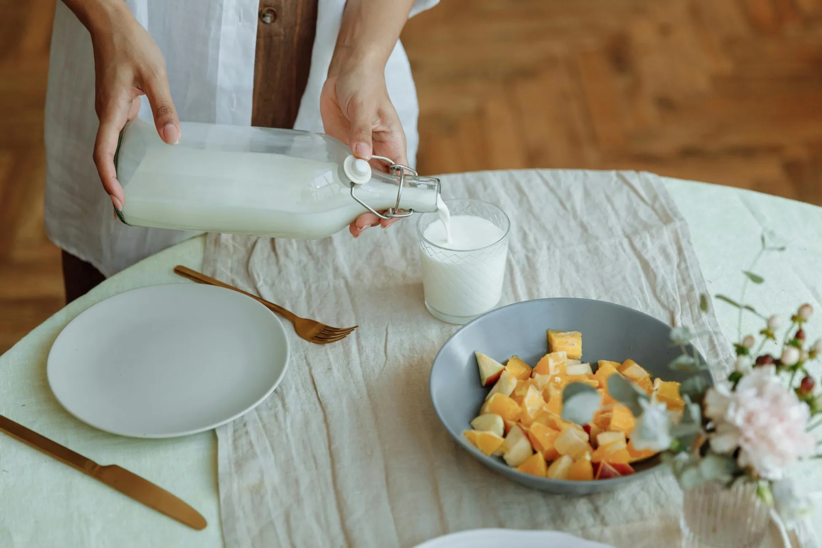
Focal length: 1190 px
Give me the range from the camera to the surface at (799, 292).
110.8 centimetres
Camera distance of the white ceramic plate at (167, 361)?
106.0 centimetres
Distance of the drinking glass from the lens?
107.8 centimetres
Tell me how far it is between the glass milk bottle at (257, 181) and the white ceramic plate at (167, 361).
19.2 centimetres
